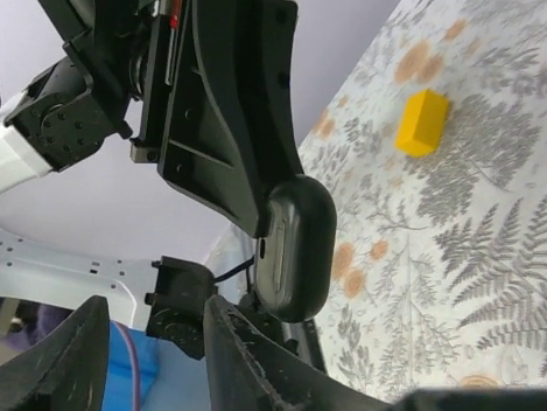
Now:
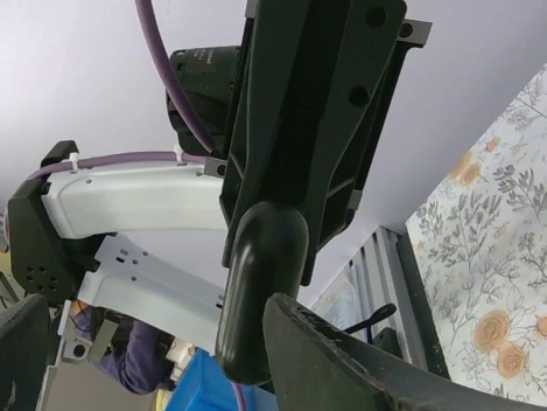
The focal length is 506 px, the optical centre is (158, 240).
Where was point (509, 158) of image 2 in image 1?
[355, 111]
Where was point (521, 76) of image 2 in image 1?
[366, 40]
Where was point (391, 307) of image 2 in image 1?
hidden
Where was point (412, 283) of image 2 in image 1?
hidden
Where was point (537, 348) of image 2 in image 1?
[371, 269]
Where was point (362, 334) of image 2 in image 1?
[244, 280]
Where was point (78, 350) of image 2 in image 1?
out of view
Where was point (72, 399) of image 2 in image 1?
out of view
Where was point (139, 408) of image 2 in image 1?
hidden
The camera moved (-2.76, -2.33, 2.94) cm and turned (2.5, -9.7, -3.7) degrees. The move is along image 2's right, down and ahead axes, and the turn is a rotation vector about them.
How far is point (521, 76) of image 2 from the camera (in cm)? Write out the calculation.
In image 1: (366, 40)
Lens distortion: too large to triangulate
Estimated depth ≈ 59.0 cm
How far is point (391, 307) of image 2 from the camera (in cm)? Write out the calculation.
In image 1: hidden, so can't triangulate
Estimated depth ≈ 54.3 cm
